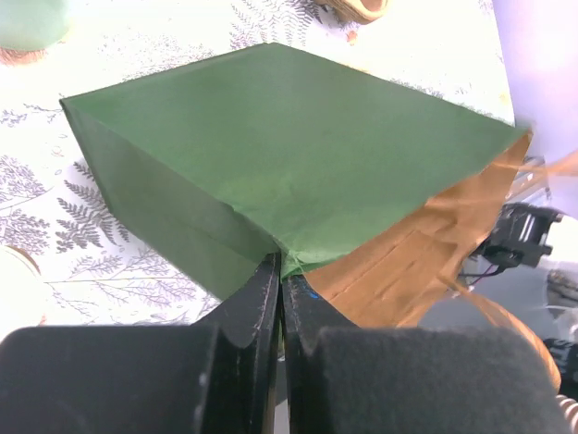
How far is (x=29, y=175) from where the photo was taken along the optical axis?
33.1cm

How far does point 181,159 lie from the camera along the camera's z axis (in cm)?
17.2

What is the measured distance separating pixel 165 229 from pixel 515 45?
0.760 metres

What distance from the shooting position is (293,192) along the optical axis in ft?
0.491

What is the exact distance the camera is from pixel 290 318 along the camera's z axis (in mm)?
83

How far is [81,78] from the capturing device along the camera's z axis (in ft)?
1.146

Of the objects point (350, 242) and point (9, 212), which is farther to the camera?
point (9, 212)

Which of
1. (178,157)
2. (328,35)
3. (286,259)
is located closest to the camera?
(286,259)

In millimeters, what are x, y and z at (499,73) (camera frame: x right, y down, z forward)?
(388, -264, 668)

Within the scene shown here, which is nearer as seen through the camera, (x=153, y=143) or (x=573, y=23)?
(x=153, y=143)

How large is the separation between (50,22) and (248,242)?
0.299 m

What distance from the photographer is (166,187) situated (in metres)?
0.182

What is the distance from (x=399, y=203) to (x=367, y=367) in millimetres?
127

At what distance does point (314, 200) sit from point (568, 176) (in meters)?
0.777

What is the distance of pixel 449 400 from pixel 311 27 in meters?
0.513

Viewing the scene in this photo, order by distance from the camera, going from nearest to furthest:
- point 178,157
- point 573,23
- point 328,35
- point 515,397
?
point 515,397
point 178,157
point 328,35
point 573,23

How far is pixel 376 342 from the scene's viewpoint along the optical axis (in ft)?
0.109

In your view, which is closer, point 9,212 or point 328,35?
point 9,212

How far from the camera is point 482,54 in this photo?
641mm

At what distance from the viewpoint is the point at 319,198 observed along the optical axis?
148 mm

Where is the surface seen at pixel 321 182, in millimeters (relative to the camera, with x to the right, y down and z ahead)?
(14, -15, 157)

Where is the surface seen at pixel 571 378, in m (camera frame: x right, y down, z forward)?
(0.548, 0.312, 0.702)

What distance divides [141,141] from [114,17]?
25.6 centimetres
